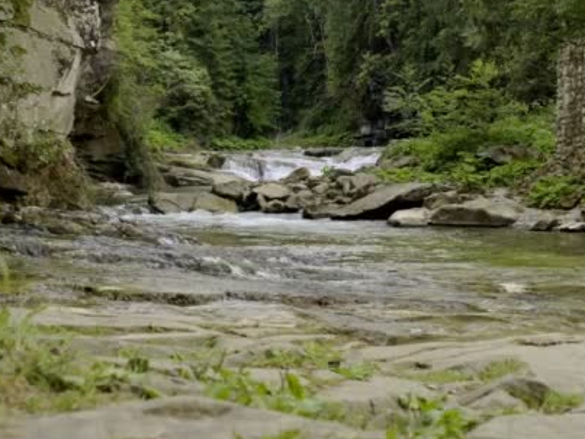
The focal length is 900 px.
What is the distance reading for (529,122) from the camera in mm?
25783

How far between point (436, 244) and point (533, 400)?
9895 mm

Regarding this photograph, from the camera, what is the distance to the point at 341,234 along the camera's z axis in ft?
47.7

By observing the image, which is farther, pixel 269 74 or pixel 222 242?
pixel 269 74

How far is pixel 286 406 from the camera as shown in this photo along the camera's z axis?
2337 mm

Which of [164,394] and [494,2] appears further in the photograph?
[494,2]

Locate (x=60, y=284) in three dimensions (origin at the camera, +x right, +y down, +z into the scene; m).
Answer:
(-1.57, 0.44, 6.17)

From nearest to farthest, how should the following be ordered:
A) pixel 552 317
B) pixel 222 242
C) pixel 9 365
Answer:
1. pixel 9 365
2. pixel 552 317
3. pixel 222 242

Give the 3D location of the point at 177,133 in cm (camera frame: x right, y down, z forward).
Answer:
(-576, -435, 4552)

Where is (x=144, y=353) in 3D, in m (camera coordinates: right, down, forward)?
(-0.54, 0.49, 3.33)

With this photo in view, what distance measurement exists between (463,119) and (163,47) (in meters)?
15.5

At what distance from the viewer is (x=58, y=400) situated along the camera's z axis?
2.12 m

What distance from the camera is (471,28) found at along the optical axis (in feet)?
107

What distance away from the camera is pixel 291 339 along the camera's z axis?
4.33 meters

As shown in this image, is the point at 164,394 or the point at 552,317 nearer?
the point at 164,394

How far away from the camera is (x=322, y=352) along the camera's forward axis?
3.88m

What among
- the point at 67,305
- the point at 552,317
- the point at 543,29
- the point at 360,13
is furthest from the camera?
the point at 360,13

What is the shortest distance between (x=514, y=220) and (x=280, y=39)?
4817 centimetres

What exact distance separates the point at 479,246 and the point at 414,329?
24.1 feet

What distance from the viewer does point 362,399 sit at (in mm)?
2715

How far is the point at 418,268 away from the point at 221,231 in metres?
5.68

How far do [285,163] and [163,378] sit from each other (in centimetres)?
2926

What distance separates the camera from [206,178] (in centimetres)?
2748
